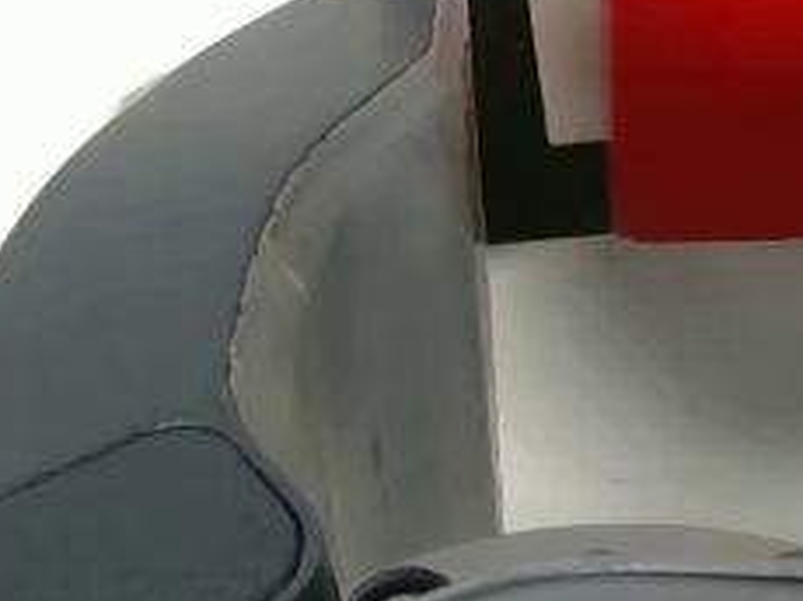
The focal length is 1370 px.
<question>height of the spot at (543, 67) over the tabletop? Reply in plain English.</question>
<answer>Measured up from the tabletop, the spot at (543, 67) is at 0 millimetres.</answer>
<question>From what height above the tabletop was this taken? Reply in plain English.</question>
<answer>The camera is 187 millimetres above the tabletop.</answer>
